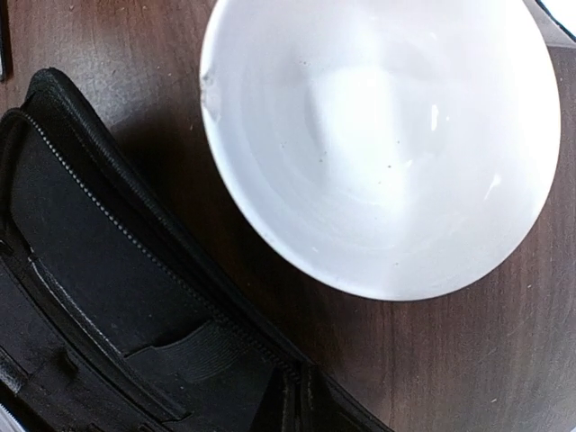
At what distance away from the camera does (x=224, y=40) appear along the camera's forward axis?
0.065 meters

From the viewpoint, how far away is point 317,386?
0.247 feet

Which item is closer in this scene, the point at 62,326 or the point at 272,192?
the point at 272,192

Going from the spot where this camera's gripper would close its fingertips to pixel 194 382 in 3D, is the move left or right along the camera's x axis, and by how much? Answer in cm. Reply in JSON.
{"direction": "left", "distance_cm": 4.1}

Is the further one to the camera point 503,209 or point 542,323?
point 542,323

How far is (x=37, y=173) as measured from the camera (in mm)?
75

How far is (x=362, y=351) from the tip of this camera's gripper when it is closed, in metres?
0.075

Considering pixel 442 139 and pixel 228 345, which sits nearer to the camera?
pixel 228 345

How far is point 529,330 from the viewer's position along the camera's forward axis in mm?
174

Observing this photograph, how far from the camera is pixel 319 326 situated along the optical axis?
147 mm

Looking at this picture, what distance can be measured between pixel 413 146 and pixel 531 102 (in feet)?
0.182

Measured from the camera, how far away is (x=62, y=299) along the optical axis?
9.9cm

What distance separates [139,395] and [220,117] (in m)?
0.133

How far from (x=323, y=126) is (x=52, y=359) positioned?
0.571ft

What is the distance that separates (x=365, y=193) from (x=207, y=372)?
0.094 m

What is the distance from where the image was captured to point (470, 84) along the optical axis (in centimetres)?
10.3

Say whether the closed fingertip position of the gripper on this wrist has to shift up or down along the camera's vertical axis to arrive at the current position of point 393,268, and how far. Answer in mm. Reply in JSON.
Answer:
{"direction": "up", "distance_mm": 39}

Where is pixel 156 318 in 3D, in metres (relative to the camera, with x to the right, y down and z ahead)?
(-0.047, 0.036, 0.094)

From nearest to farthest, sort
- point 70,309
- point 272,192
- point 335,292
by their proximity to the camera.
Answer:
1. point 272,192
2. point 70,309
3. point 335,292

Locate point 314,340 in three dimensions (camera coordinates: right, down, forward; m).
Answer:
(0.011, 0.065, 0.149)

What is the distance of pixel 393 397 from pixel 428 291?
130 mm

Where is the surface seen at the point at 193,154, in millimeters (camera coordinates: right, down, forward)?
(-43, -26, 126)

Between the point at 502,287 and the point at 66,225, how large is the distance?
0.230 m

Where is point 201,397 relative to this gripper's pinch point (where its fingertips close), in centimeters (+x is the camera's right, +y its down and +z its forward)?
(-4.0, 2.3, 1.8)

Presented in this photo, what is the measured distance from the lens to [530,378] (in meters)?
0.188

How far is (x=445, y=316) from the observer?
0.517 feet

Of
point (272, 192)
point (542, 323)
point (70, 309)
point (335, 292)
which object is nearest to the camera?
point (272, 192)
